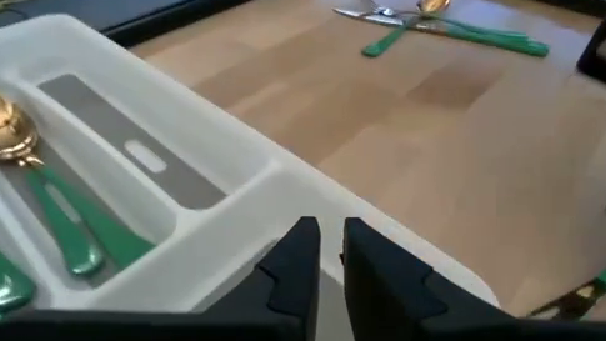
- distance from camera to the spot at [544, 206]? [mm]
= 270
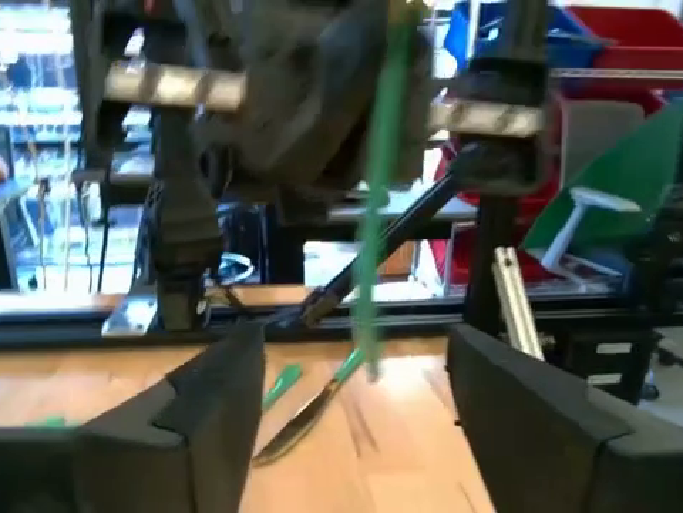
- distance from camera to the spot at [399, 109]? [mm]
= 142
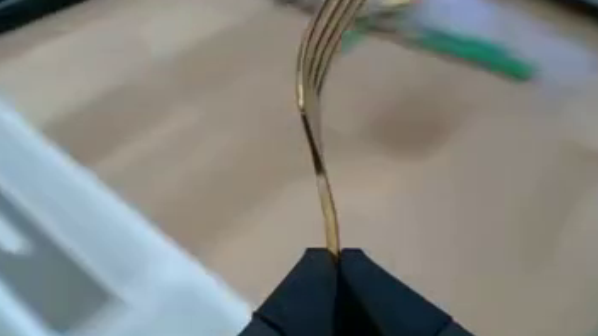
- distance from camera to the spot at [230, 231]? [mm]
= 303
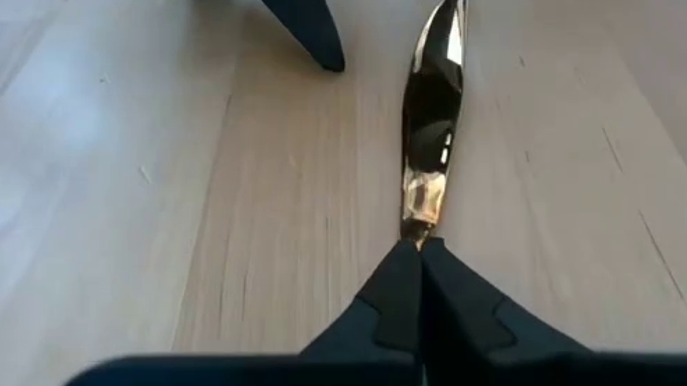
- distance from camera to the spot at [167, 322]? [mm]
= 118
